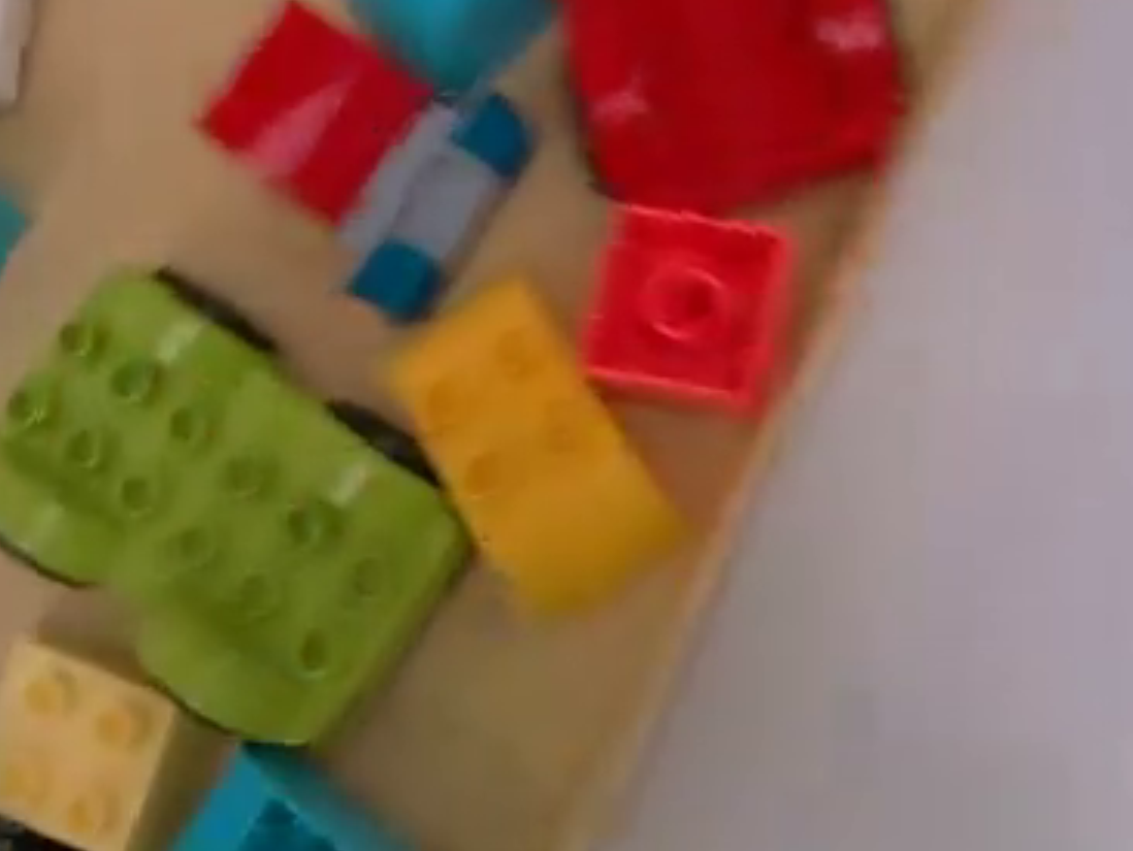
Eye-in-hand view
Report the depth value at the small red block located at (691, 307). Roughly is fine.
around 21 cm

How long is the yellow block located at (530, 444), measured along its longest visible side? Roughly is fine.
around 6 cm

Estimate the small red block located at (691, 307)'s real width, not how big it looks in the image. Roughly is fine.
around 3 cm

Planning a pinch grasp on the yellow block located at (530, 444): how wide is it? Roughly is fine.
around 3 cm

